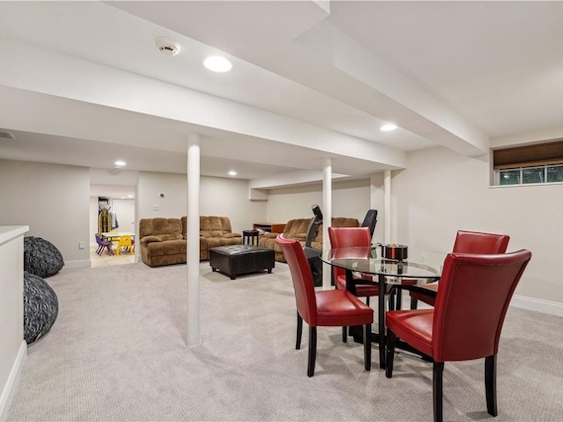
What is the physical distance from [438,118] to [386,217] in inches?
98.3

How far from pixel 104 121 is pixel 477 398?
129 inches

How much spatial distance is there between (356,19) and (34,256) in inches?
227

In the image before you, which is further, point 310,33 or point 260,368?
point 260,368

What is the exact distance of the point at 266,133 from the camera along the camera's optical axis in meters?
2.75

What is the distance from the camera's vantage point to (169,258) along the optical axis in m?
5.90

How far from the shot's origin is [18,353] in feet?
6.64

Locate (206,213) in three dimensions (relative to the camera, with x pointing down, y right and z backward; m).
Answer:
(0.09, -2.09, -7.77)

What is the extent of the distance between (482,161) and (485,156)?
0.07 metres

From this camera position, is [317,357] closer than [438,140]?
Yes

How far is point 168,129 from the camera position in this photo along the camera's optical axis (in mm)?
2455

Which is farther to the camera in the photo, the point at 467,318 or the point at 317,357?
the point at 317,357

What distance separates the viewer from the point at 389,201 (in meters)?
4.68

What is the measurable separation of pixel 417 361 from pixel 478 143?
2.59 m

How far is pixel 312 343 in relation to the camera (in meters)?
1.95

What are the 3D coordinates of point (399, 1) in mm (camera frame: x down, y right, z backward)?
(-998, 562, -1298)

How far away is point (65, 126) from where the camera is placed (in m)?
2.32

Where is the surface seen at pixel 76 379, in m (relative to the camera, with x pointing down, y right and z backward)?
(1.18, -1.42, -1.96)

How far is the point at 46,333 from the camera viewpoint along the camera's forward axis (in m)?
2.67

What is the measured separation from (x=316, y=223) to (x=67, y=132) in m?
3.30

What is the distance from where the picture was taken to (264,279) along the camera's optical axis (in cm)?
481

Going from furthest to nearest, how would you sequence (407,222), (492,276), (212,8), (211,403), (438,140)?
(407,222), (438,140), (211,403), (492,276), (212,8)

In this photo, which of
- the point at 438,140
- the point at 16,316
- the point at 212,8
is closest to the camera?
the point at 212,8
